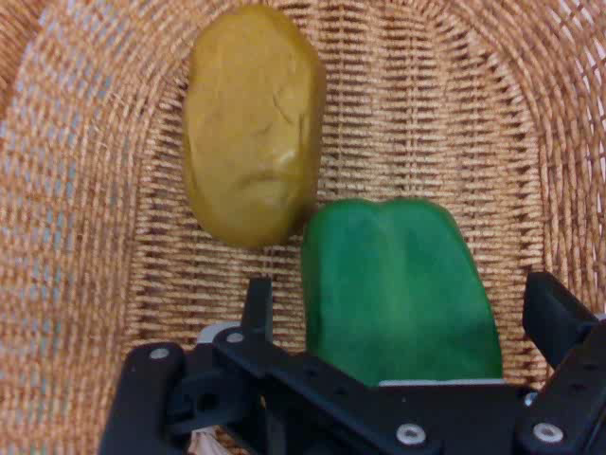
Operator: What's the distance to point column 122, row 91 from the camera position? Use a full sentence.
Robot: The distance between the lens and point column 122, row 91 is 0.252 metres.
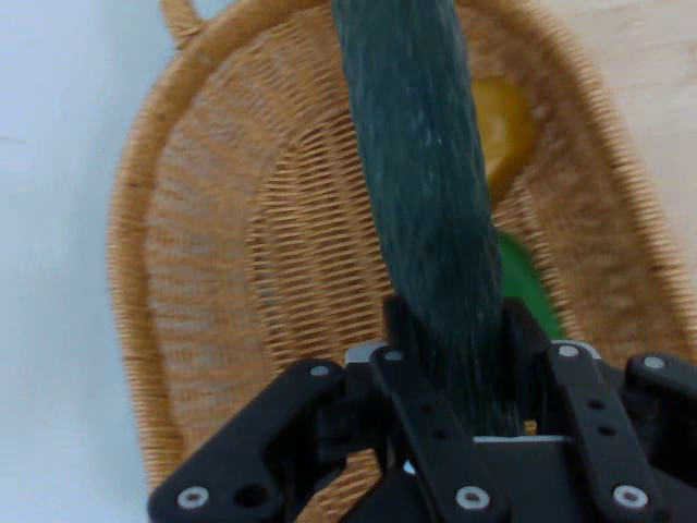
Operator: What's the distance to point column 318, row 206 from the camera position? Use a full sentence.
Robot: The distance between the lens and point column 318, row 206 is 0.363 metres.
